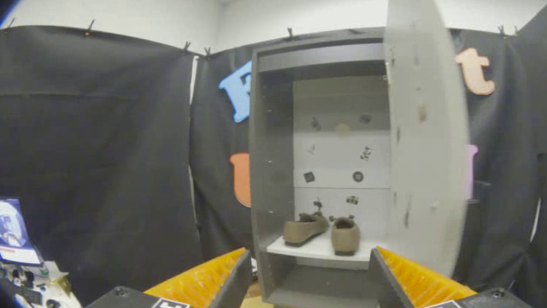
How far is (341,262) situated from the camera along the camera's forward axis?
721mm

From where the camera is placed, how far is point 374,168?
2.458 feet

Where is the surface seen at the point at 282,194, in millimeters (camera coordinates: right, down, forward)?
(27, 150, 767)

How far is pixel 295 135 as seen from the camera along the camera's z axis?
34.75 inches

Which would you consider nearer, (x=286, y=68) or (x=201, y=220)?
(x=286, y=68)

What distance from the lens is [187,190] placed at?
127.5 cm

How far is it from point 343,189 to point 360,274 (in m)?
0.348

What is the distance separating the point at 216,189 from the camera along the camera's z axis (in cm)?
123.8

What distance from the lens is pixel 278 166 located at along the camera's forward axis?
2.458 feet

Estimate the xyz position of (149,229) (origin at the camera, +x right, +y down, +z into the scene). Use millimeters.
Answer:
(-654, 423, 1065)

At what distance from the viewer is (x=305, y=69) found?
2.184 feet

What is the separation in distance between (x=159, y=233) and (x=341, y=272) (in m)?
0.924

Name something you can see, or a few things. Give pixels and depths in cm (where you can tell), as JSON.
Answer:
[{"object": "shoe cabinet", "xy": [274, 186], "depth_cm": 71.6}, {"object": "white shelf", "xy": [314, 250], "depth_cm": 59.5}, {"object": "door", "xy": [425, 134]}]

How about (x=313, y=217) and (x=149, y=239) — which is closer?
(x=313, y=217)

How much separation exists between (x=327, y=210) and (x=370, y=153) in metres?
0.272

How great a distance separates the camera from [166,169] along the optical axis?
1.197m

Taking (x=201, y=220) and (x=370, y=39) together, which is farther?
(x=201, y=220)

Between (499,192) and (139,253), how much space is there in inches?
69.16
